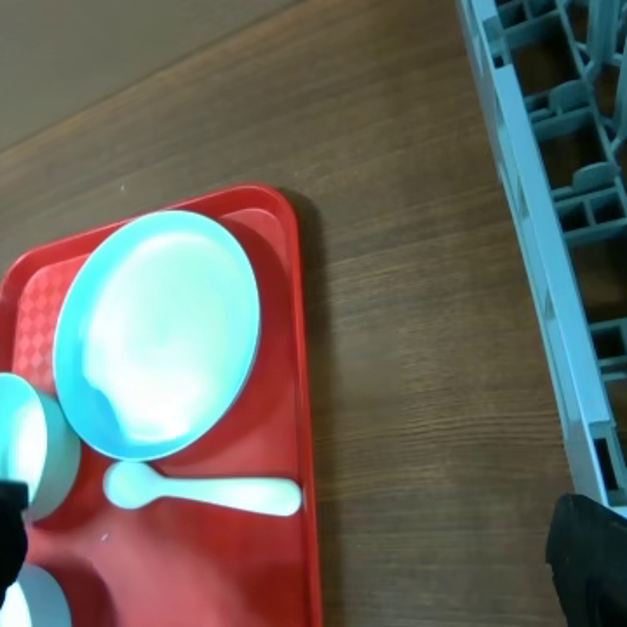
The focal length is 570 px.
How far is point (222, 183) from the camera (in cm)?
44.4
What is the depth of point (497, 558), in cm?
29.3
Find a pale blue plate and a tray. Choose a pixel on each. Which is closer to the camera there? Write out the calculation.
Pale blue plate: at (157, 331), depth ≈ 42.9 cm
Tray: at (176, 563), depth ≈ 37.3 cm
Comparison: 37.3 < 42.9
Closer: tray
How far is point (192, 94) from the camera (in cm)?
48.6
